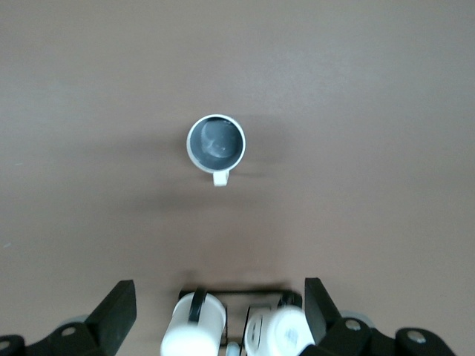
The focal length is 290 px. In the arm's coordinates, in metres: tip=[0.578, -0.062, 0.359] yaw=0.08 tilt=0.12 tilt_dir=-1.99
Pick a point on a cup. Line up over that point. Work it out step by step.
Cup: at (195, 329)
Where the gripper would land: (242, 169)
Error right in the image ≈ -0.067 m
Error up in the image ≈ -0.219 m
Image right, in the arm's axes = (cos(yaw), sin(yaw)) = (cos(0.08), sin(0.08)) = (0.997, 0.080)
Image up, in the arm's axes = (-sin(yaw), cos(yaw)) = (-0.080, 0.997)
Move = error right · image right + error up · image up = -0.067 · (0.997, 0.080) + (-0.219) · (-0.080, 0.997) = (-0.049, -0.224) m
Goal = tip + move = (0.578, -0.062) + (-0.049, -0.224) = (0.529, -0.286) m
Distance to move = √((-0.049)² + (-0.224)²) = 0.229 m
Lined up before moving (within 0.02 m)? 0.229 ≥ 0.02, so no
